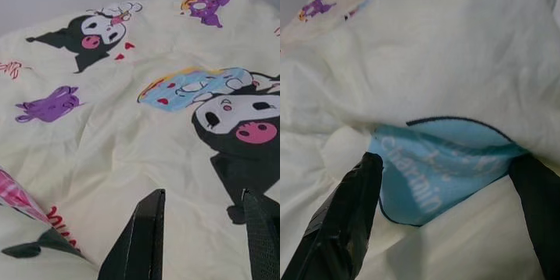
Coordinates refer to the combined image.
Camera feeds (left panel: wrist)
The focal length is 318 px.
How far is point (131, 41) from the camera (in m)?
0.630
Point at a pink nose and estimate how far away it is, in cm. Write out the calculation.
Location: (255, 125)
Endpoints: (236, 133), (277, 133)
Span in pixels = 277 - 236 = 41 px
True span: about 4.0 cm
Depth = focal length * true span / span in pixels = 318 * 4.0 / 41 = 31.0 cm
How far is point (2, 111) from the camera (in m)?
0.453
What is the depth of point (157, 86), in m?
0.451
